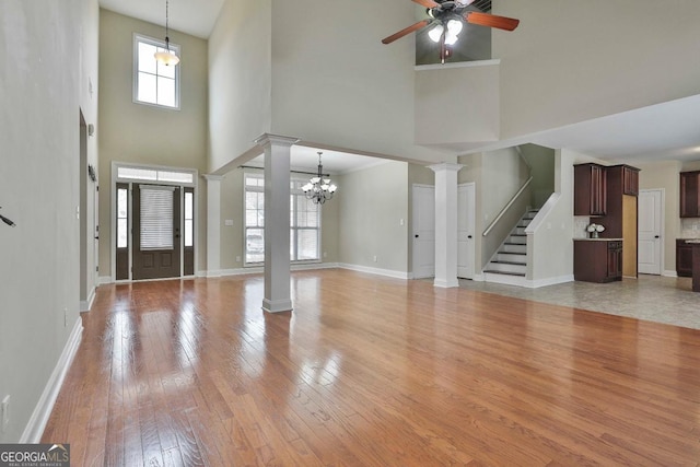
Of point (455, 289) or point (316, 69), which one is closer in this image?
point (316, 69)

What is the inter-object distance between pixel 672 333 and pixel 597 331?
76 cm

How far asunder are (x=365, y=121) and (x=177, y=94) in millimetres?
4932

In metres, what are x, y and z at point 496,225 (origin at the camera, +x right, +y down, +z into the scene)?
(3.24, -0.17, 7.73)

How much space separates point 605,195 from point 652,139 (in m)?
1.81

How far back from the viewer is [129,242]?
726 cm

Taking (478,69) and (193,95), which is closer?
(478,69)

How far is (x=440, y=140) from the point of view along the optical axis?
6.04 metres

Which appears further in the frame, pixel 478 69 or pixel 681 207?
pixel 681 207

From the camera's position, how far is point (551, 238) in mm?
6883

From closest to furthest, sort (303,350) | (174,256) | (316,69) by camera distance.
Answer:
(303,350)
(316,69)
(174,256)

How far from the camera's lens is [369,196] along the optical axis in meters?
9.12

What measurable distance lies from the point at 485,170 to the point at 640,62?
3.41 meters

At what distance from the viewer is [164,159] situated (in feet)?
25.0

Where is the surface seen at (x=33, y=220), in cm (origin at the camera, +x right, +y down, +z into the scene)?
(-175, -7, 193)

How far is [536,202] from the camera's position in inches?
353

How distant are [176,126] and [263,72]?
3.97 m

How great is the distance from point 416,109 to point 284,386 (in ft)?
16.8

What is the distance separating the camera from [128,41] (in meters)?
7.23

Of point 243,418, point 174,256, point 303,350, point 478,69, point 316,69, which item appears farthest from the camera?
point 174,256

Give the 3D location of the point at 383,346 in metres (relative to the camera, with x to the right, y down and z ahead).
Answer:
(0.32, 1.08, 3.33)

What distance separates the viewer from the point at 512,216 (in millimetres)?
8227

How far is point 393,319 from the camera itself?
4309mm
